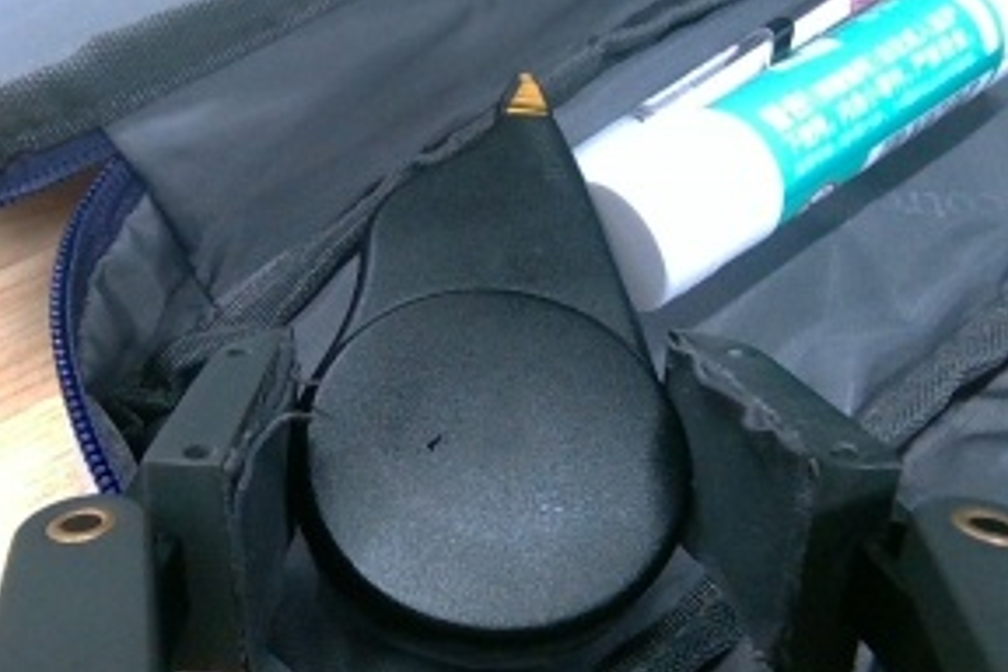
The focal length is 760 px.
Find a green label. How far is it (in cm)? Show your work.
Position in the image: (866, 85)
Endpoints: (836, 32), (904, 138)
Apparent size = √((904 - 836)² + (138 - 32)²) = 126 px
Actual size ≈ 2.2 cm
Depth = focal length · actual size / apparent size = 760 · 2.2 / 126 = 13.3 cm
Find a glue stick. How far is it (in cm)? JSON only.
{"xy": [701, 173], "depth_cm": 12.1}
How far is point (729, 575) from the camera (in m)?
0.081
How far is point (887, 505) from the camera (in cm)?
6.6
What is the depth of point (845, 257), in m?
0.139
